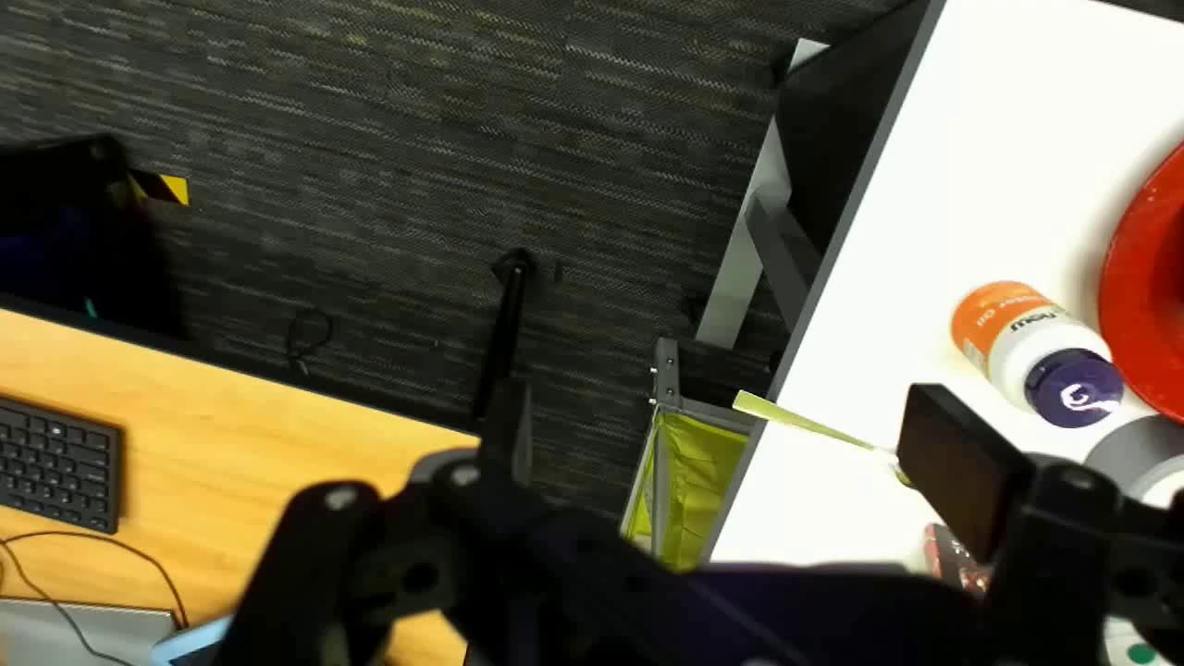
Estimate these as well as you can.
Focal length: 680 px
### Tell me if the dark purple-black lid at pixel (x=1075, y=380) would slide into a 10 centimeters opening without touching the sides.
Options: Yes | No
Yes

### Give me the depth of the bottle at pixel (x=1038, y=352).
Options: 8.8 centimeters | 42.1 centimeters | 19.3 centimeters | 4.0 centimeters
42.1 centimeters

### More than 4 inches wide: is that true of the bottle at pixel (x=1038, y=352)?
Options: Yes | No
No

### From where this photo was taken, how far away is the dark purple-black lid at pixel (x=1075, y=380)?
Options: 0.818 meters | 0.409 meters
0.409 meters

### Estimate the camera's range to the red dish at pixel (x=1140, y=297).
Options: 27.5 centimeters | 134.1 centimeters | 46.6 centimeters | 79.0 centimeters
46.6 centimeters

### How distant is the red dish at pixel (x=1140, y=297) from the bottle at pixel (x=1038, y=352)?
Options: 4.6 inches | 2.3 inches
4.6 inches

